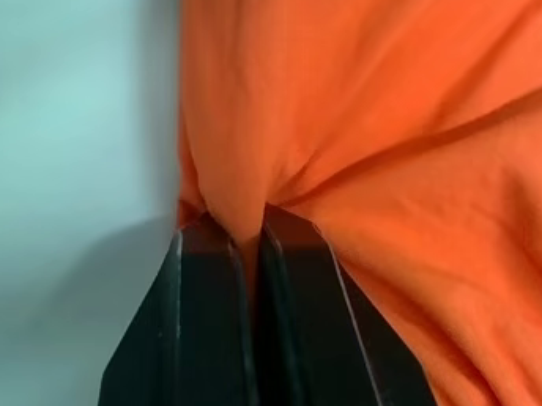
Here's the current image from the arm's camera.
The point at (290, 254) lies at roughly 77 millimeters from the camera.
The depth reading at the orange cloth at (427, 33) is 107 millimeters.
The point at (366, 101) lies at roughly 102 millimeters from the camera.
